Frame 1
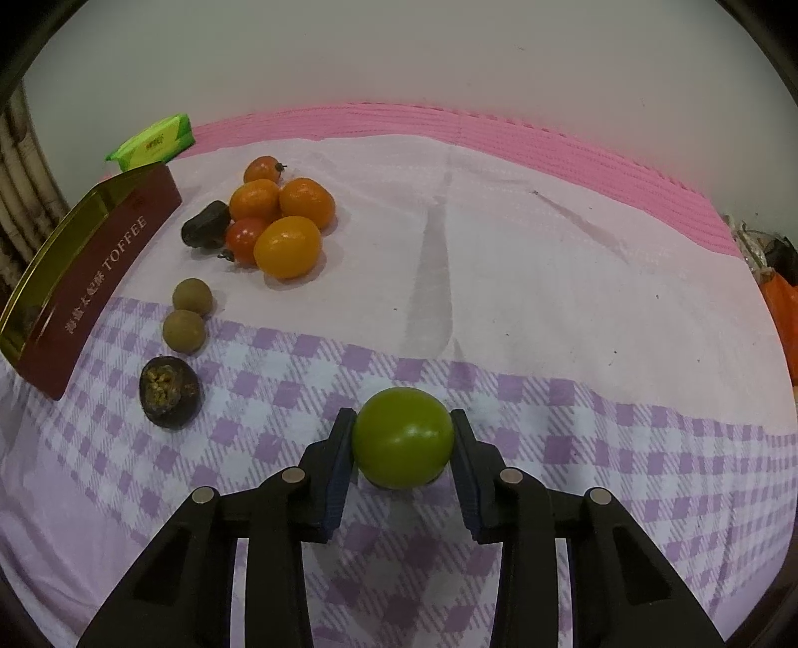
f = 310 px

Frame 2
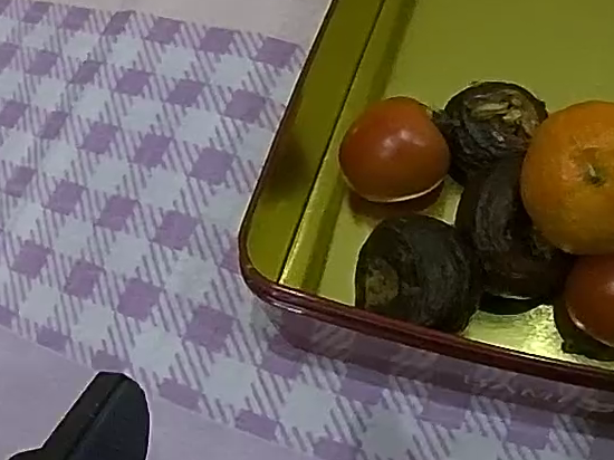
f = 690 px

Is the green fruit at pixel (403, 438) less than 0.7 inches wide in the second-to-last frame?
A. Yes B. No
B.

